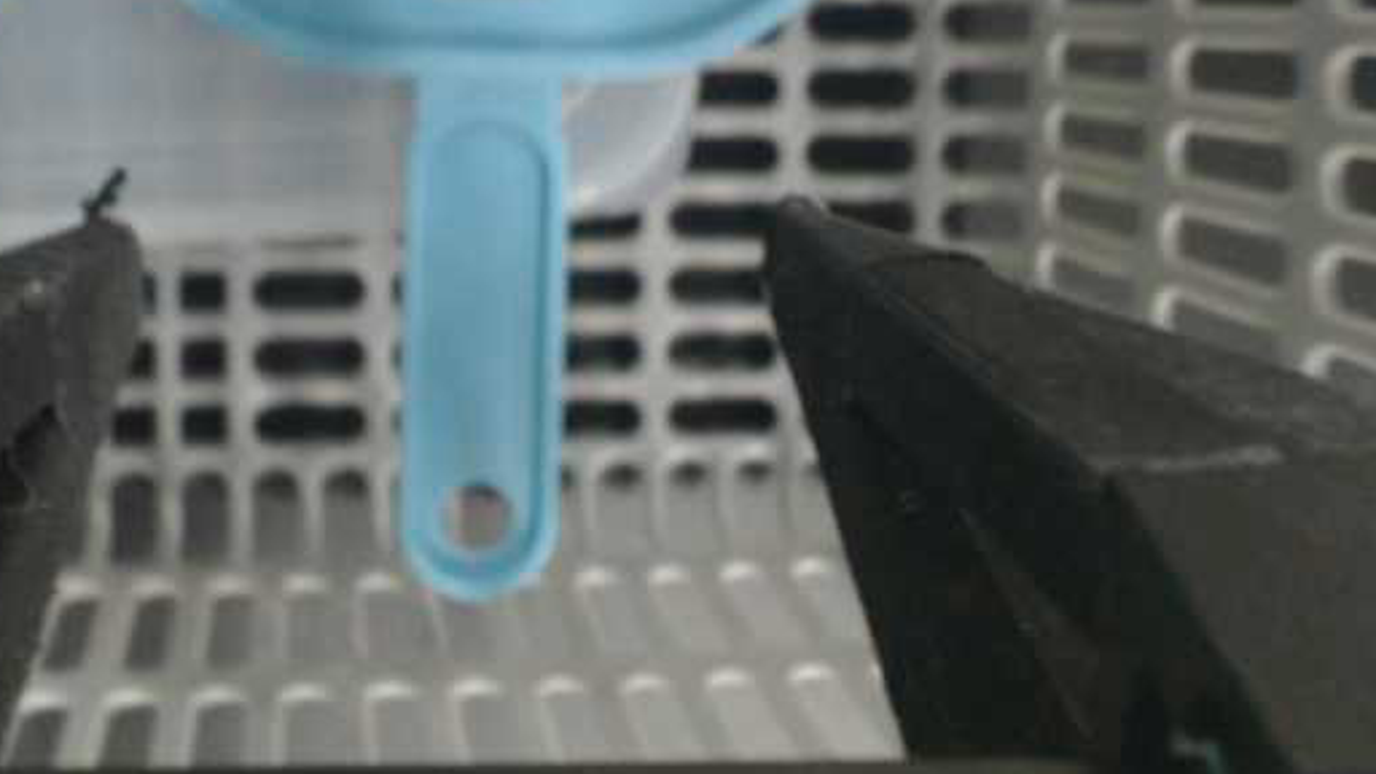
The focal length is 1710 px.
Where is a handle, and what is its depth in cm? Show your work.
Location: (479, 350)
Opposite edges: (479, 598), (485, 79)
Size in pixels = √((485 − 479)² + (598 − 79)²) = 519 px
Physical size ≈ 8.4 cm
Distance from the camera = focal length × physical size ÷ size in pixels = 1710 × 8.4 ÷ 519 = 27.7 cm
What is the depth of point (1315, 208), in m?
0.279
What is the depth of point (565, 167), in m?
0.276
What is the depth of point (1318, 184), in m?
0.279
